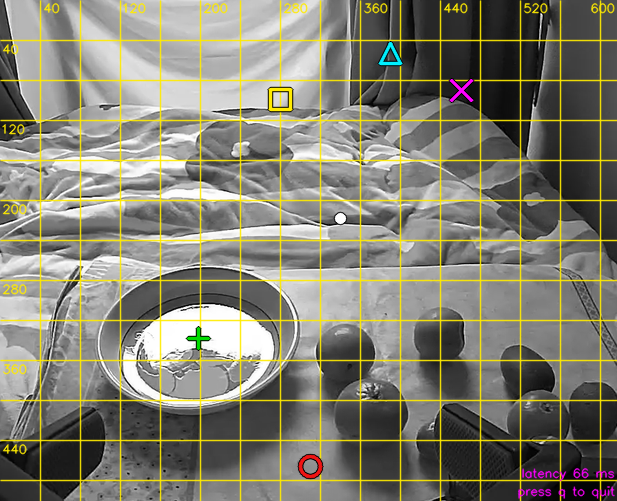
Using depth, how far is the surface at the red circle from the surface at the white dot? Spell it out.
Six hundred eighty-nine millimetres.
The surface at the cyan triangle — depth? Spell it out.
One thousand three hundred sixty-nine millimetres.
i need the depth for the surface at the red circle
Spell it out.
Three hundred ninety-eight millimetres.
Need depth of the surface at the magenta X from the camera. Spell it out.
One thousand four hundred seventy-three millimetres.
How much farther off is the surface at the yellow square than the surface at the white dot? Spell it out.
Six hundred seventy-eight millimetres.
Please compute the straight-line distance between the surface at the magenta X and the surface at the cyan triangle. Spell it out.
Two hundred sixty-six millimetres.
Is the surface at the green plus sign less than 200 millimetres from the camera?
No.
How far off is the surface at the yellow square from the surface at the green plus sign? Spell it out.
One thousand three hundred fifty-seven millimetres.
